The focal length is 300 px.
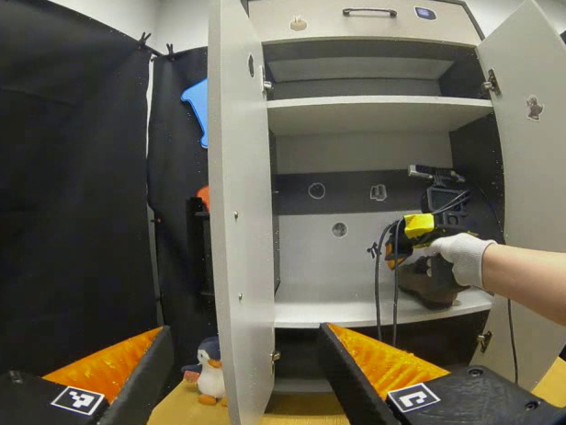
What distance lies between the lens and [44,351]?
0.626 metres

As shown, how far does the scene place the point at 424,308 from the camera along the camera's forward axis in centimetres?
54.9

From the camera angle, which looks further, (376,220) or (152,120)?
(152,120)

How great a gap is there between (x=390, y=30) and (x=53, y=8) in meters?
1.050

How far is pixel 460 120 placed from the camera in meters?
0.593

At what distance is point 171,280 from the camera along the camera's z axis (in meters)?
1.245

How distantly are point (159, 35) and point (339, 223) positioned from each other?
1.792 m

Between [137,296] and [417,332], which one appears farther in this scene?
[137,296]

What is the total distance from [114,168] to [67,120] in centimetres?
29.5

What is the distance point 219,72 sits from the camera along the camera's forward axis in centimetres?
25.6

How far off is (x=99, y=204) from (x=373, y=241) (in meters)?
0.937

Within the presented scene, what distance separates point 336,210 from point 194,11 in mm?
1773

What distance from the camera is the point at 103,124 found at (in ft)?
2.942

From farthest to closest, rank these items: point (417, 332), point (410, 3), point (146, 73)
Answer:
point (146, 73) > point (417, 332) > point (410, 3)

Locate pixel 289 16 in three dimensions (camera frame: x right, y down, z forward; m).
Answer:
(0.032, -0.490, 0.516)

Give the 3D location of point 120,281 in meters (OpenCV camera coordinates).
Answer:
(-0.636, 0.321, 1.015)

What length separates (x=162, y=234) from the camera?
122.4 centimetres

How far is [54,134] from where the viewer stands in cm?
69.5

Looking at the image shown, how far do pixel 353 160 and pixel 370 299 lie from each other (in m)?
0.427

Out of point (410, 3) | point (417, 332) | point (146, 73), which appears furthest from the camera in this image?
point (146, 73)

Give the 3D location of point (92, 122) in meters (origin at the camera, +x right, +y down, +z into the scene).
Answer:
(-0.675, -0.364, 0.845)

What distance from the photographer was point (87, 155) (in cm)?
84.6

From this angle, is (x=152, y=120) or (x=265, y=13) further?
(x=152, y=120)
